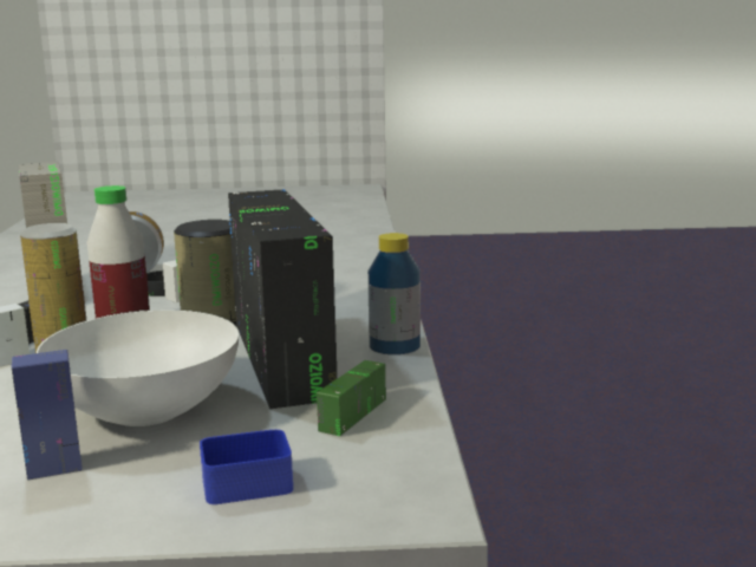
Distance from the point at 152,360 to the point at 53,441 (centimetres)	17.8
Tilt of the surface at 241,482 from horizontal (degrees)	90
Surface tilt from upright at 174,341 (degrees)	33
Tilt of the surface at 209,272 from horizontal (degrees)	90
